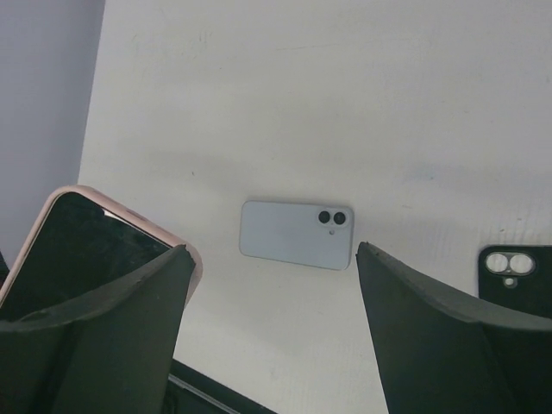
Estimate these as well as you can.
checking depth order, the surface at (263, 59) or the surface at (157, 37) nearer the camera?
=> The surface at (263, 59)
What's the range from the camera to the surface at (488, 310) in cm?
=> 7.5 centimeters
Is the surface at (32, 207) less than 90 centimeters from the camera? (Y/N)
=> Y
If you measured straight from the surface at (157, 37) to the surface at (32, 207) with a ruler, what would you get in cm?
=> 40.7 centimeters
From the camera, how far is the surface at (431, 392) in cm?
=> 7.9 centimeters
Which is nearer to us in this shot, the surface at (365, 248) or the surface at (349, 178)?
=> The surface at (365, 248)
